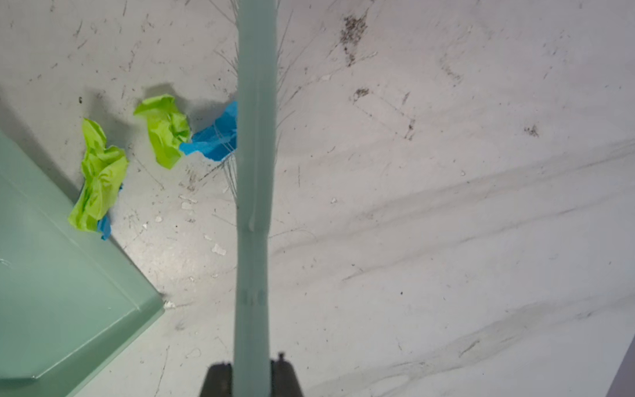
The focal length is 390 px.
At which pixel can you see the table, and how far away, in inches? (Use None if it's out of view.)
(480, 125), 11.6 inches
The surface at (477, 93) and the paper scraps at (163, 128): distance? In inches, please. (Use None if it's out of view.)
8.2
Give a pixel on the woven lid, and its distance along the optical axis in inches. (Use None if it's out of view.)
None
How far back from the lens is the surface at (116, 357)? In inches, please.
9.8
